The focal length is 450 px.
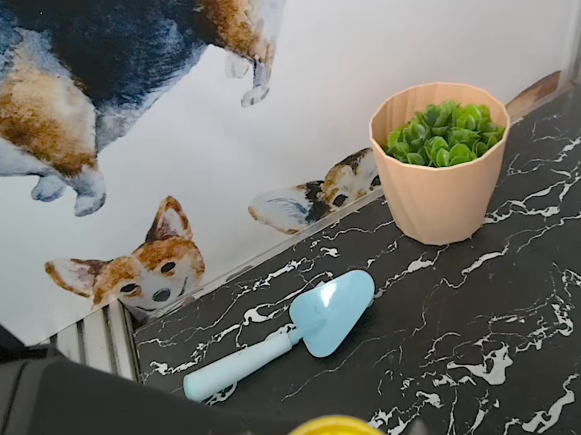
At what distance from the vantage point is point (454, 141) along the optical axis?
404 mm

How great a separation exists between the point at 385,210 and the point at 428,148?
132mm

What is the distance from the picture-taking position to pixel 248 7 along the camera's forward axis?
1.363ft

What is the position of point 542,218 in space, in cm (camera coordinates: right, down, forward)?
(27.4, 0.1, 45.9)

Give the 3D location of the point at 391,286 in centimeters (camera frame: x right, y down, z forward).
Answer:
(10.7, 6.7, 46.1)

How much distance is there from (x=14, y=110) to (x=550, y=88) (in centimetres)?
67.0

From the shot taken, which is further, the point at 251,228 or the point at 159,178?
the point at 251,228

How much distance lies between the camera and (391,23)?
0.477 m

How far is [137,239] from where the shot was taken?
51.1 centimetres

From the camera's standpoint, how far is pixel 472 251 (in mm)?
458

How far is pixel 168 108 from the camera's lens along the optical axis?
1.451ft

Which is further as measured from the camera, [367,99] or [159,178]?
[367,99]

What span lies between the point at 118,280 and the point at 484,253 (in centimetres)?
40.2

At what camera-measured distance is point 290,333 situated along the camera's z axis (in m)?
0.445

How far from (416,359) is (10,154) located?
393 millimetres

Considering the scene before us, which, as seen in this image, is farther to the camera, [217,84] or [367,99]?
[367,99]

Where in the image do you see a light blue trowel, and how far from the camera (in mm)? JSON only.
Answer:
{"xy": [295, 335], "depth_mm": 443}

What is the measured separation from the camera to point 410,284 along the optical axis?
455mm
